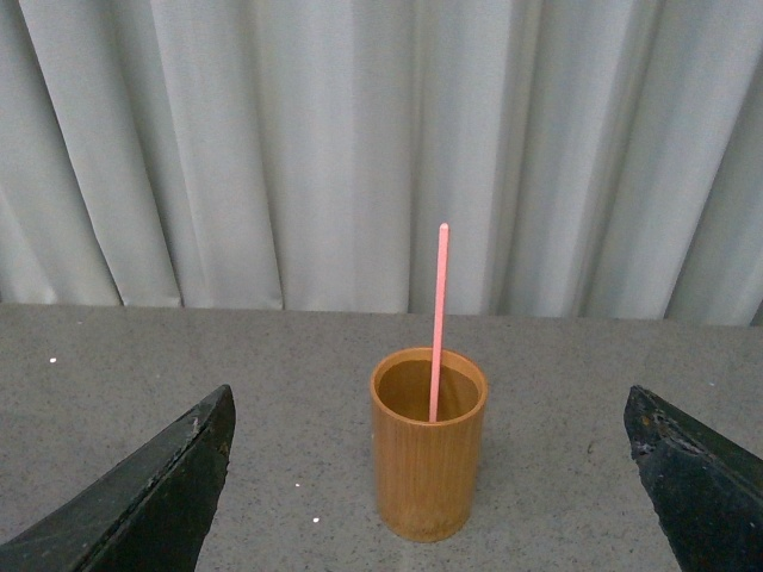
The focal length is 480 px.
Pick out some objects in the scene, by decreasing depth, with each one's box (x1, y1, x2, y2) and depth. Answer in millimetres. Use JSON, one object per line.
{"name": "gray curtain", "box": [0, 0, 763, 324], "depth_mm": 548}
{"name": "pink straw", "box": [429, 223, 449, 422], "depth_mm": 355}
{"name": "brown cup", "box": [370, 347, 488, 542], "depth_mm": 324}

